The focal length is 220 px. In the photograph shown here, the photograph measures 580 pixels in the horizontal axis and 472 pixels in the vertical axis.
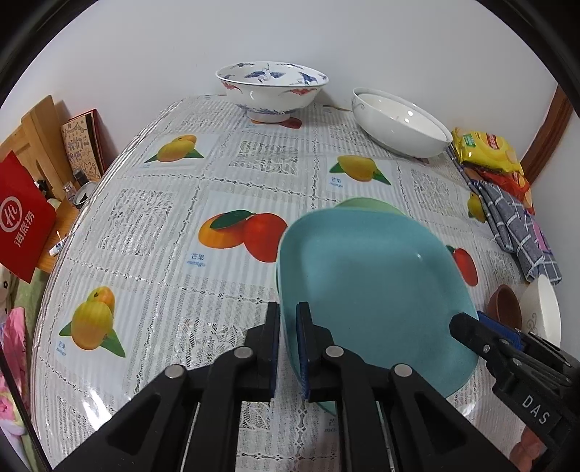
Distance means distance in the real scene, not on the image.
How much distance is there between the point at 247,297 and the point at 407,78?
19.76 inches

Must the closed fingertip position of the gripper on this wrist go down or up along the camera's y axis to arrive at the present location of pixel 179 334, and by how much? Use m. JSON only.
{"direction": "down", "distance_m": 0.027}

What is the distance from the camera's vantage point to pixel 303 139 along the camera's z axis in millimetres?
292

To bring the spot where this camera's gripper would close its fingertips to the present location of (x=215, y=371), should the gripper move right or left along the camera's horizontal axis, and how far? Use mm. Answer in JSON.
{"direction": "left", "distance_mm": 23}

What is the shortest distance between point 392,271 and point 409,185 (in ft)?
0.584

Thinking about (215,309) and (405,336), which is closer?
(405,336)

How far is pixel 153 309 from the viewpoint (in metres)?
0.153

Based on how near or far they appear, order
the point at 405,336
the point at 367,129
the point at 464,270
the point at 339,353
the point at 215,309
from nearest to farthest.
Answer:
the point at 339,353
the point at 405,336
the point at 215,309
the point at 464,270
the point at 367,129

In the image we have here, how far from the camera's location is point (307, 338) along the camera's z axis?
85 mm

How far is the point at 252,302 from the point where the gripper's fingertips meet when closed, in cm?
4.5

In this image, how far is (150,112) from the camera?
0.388 m

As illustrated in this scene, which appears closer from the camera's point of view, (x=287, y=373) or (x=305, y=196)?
(x=287, y=373)

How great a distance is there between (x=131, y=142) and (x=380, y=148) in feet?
1.349

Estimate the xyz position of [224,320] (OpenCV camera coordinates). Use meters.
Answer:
(-0.047, 0.051, 0.158)

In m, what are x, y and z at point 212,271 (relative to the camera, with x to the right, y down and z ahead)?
(-0.061, 0.015, 0.177)

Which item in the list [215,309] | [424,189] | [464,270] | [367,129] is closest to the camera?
[215,309]

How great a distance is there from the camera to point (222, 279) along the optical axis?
175 millimetres

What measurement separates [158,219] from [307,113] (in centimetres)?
32.2

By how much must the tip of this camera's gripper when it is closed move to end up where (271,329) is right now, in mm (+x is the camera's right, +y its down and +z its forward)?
(-6, -2, -38)

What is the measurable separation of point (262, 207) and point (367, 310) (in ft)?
0.449

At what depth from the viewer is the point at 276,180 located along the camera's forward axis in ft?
0.779

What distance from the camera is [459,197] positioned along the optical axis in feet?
0.916

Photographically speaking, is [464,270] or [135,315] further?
[464,270]

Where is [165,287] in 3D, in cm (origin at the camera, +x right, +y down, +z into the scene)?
(-10.0, 2.8, 16.5)

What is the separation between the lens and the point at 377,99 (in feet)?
1.110

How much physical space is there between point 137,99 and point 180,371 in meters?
0.598

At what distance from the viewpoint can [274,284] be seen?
17.7 cm
